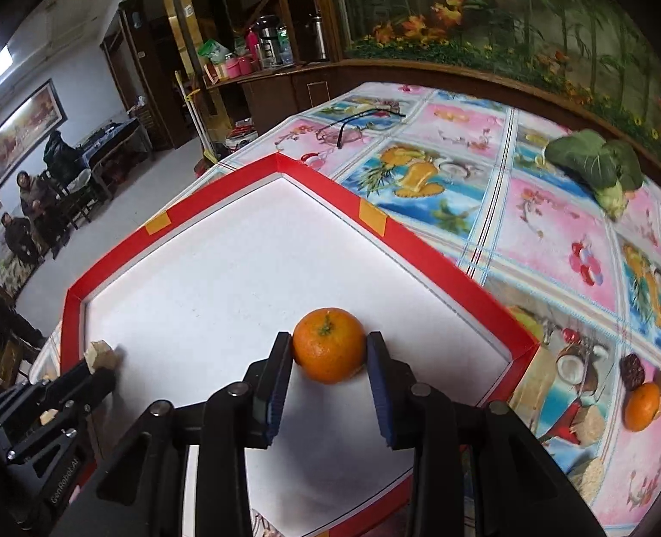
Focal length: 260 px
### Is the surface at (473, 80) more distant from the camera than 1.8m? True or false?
false

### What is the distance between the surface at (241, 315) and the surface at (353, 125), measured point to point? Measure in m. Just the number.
0.287

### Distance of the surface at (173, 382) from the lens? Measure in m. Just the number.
0.127

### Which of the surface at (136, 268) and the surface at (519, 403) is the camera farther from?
surface at (136, 268)

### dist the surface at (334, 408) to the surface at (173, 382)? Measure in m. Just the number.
0.097

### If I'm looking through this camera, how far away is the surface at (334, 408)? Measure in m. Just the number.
0.113

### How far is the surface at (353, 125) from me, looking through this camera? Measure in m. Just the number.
0.317

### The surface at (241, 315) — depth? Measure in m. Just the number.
0.153

